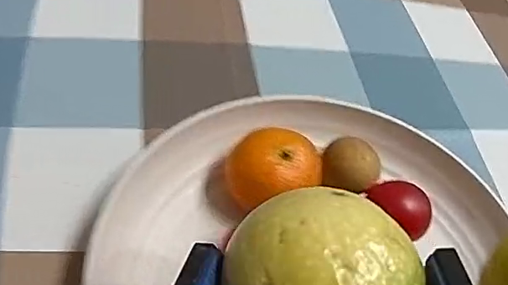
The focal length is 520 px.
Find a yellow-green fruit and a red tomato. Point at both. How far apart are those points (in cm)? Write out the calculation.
Yellow-green fruit: pixel (322, 277), depth ≈ 9.9 cm
Red tomato: pixel (401, 201), depth ≈ 22.6 cm
Difference across the image ≈ 3.5 cm
Depth difference = 22.6 - 9.9 = 12.7 cm
Total distance = sqrt(difference across the image^2 + depth difference^2) = sqrt(3.5^2 + 12.7^2) = 13.2 cm
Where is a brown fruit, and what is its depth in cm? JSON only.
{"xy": [349, 160], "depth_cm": 23.5}
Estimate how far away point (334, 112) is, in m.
0.254
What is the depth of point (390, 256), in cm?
10.6
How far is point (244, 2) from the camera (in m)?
0.332
